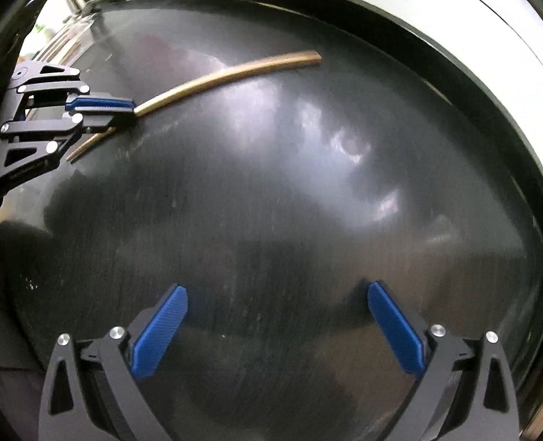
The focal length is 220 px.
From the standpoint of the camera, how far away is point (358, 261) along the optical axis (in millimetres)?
127

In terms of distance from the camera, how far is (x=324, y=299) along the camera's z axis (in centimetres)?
12.3

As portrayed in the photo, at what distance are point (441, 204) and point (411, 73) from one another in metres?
0.127

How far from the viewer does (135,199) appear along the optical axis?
137 millimetres

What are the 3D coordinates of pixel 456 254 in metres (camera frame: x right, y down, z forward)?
(0.141, 0.025, 0.125)

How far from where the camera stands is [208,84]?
151 mm

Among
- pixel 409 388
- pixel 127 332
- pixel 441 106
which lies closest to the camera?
pixel 127 332

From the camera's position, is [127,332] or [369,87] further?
[369,87]

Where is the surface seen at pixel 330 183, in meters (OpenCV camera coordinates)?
(0.037, -0.024, 0.136)

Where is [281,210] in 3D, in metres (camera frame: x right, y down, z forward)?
(0.006, -0.006, 0.133)

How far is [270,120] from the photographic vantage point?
145 millimetres

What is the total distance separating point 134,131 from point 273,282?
0.527 feet

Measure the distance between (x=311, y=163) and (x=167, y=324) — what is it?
4.92 inches

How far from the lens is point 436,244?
0.417 feet

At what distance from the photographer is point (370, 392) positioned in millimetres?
109

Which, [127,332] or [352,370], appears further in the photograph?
[352,370]

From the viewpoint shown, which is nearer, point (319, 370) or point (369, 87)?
point (319, 370)

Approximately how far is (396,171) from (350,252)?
0.068m

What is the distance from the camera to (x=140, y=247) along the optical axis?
131 mm

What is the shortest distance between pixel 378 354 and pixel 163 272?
0.493 ft

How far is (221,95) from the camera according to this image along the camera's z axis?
0.151 meters

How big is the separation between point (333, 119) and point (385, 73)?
92 millimetres

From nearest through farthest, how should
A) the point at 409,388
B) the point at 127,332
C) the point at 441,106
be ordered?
the point at 127,332 → the point at 409,388 → the point at 441,106
